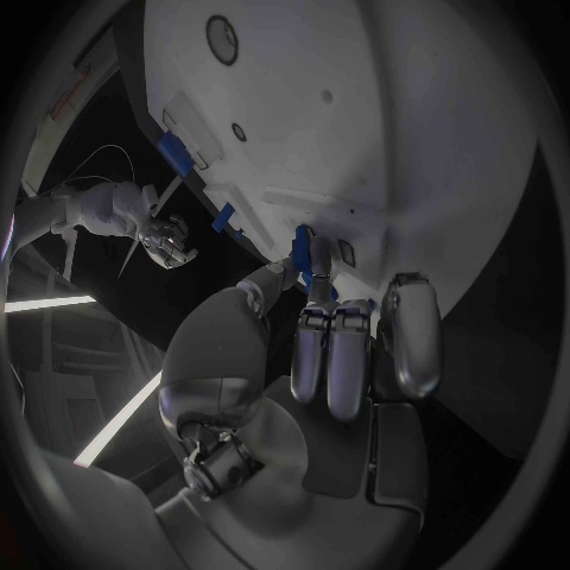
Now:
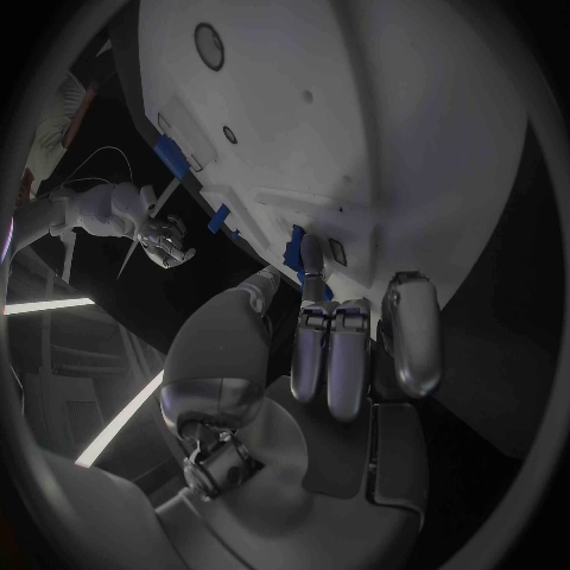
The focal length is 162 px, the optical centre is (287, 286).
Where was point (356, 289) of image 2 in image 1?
[363, 290]
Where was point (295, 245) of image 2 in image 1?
[301, 245]
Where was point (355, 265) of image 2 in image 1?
[364, 266]
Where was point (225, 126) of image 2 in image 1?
[234, 123]
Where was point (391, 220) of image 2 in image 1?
[402, 222]
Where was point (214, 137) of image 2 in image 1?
[221, 134]
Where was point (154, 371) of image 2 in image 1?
[155, 369]
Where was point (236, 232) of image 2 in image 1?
[240, 231]
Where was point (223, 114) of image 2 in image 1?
[232, 111]
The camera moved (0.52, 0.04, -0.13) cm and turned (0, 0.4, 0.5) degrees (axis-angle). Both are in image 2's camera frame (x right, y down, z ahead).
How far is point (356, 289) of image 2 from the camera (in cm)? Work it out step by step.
Same point in image 1: (363, 290)
Lens distortion: small
With the camera's turn undone = (363, 290) rotated by (0, -0.4, -0.5) degrees = (362, 289)
Disparity in x = 362 - 356 = 6 px, too small to triangulate
Depth by eye ≈ 15.3 cm
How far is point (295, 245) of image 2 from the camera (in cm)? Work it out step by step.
Same point in image 1: (301, 245)
Lens distortion: too large to triangulate
Depth by eye ≈ 12.5 cm
